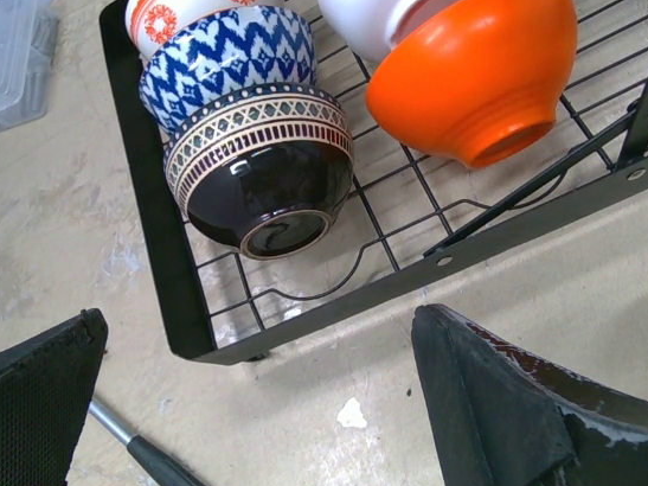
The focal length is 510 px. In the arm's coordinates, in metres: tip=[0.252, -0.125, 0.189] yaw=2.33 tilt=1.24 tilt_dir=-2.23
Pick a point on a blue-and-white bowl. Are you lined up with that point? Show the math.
Blue-and-white bowl: at (246, 46)
Spot straight below the gripper: (393, 374)
Gap right in the picture ≈ -0.045 m
Gap up in the picture ≈ 0.161 m
Picture right, in the arm's axes = (cos(yaw), sin(yaw)) = (cos(2.33), sin(2.33)) = (-0.688, 0.725)
Picture up, in the arm's axes = (-sin(yaw), cos(yaw)) = (-0.725, -0.688)
Move = gap right × picture right + gap up × picture up = -0.045 × (-0.688, 0.725) + 0.161 × (-0.725, -0.688) = (-0.086, -0.143) m
Goal = tip + move = (0.252, -0.125) + (-0.086, -0.143) = (0.166, -0.268) m
Length of the move = √((-0.086)² + (-0.143)²) = 0.167 m
Lined up (within 0.02 m)? 0.167 ≥ 0.02, so no
